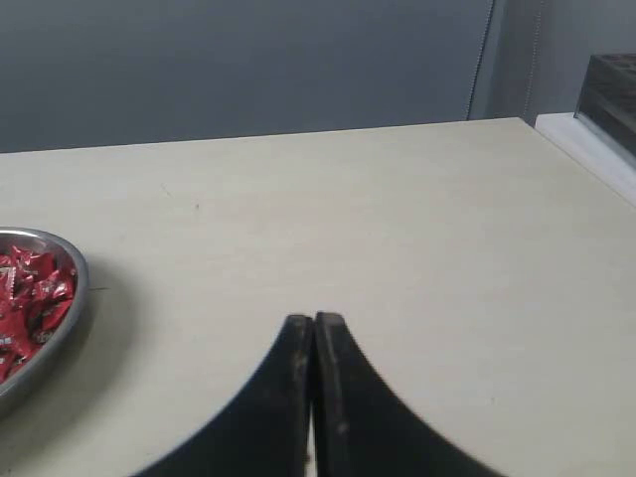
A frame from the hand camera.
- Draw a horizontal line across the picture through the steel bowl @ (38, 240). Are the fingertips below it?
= yes
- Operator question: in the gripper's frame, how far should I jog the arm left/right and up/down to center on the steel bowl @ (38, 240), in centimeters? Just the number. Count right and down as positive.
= -23.2, 9.2
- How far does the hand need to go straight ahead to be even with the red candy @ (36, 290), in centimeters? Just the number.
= 24.1
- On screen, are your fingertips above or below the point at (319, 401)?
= above
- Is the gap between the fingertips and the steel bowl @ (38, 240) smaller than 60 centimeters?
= yes
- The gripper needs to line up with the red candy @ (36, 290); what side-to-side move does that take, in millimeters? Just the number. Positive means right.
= -214
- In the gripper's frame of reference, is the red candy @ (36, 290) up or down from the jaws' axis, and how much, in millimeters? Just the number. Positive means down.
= 115
